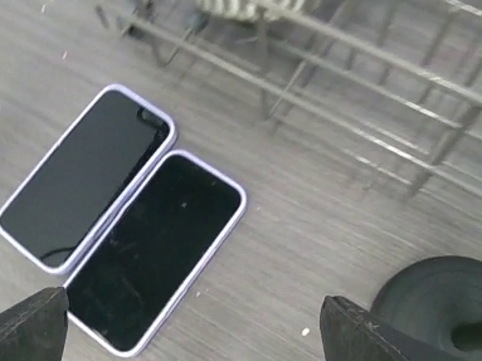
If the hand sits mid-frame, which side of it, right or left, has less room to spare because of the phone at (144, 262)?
left
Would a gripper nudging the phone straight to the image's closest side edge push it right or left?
left
